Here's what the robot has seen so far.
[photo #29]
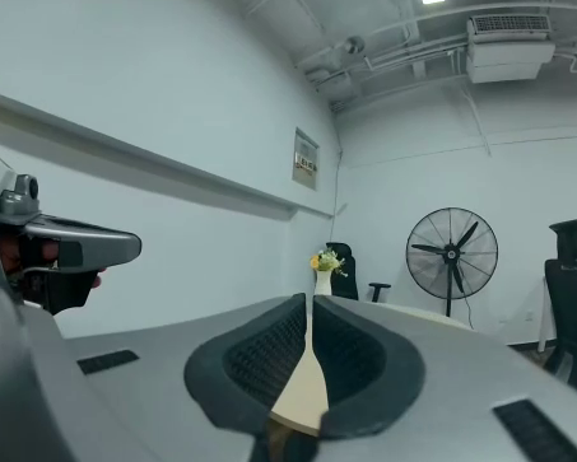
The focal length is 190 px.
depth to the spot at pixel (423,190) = 1.80 m
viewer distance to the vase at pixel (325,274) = 0.99 m
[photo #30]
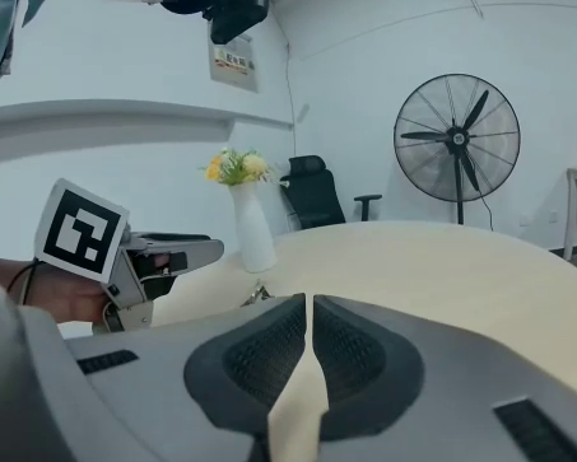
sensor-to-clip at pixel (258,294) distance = 0.40 m
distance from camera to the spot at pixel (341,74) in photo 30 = 1.32 m
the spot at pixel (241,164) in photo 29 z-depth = 1.26 m
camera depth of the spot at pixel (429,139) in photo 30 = 0.93 m
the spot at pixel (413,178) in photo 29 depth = 1.88 m
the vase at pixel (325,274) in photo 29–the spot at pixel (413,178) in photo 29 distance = 1.73 m
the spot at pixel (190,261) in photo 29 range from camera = 1.17 m
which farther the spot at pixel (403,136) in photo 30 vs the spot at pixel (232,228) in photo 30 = the spot at pixel (232,228) in photo 30
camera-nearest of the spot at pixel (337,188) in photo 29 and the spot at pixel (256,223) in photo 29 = the spot at pixel (256,223) in photo 29
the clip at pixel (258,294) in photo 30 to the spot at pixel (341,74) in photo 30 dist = 1.86 m
